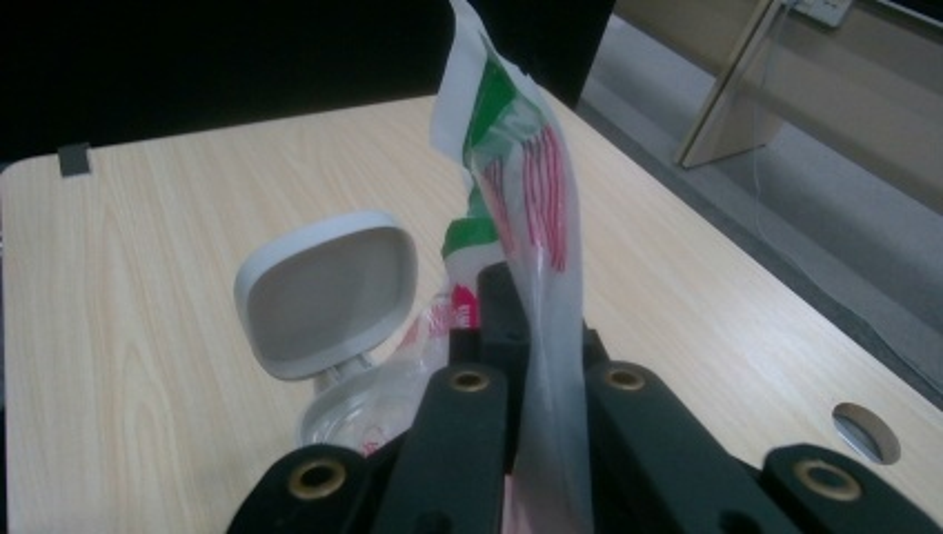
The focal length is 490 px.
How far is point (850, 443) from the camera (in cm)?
36.5
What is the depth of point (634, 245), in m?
0.478
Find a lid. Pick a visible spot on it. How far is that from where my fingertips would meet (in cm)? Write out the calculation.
Where the fingertips would meet: pixel (509, 294), depth ≈ 11.2 cm
Lid: pixel (325, 283), depth ≈ 19.0 cm
Ahead = object depth - fingertip depth = 19.0 - 11.2 = 7.8 cm
Right of the fingertips ≈ -6.6 cm
Down from the fingertips ≈ 0.0 cm
Distance = sqrt(ahead^2 + right^2 + down^2) = sqrt(7.8^2 + (-6.6)^2 + 0.0^2) = 10.2 cm
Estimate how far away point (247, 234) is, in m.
0.402
